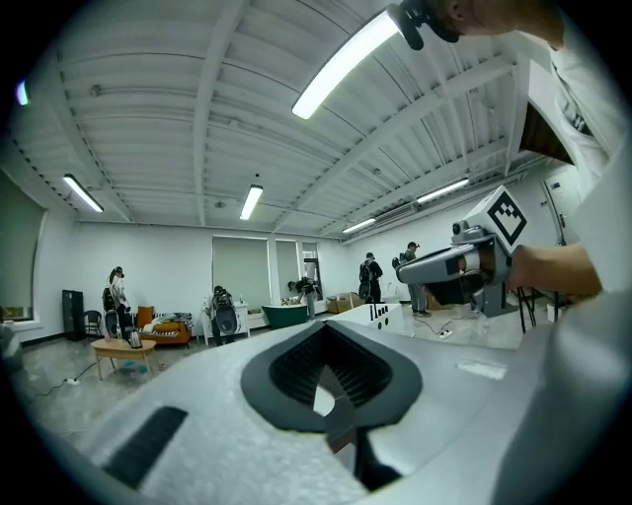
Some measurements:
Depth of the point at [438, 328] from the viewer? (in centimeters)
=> About 203.2 cm.
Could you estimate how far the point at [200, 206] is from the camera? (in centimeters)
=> About 242.4 cm.
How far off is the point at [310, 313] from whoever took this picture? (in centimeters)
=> About 410.9 cm.
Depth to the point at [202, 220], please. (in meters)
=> About 2.957 m.
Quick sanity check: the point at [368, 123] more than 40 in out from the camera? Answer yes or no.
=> Yes.
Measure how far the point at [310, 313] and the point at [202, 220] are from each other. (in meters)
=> About 3.723 m.
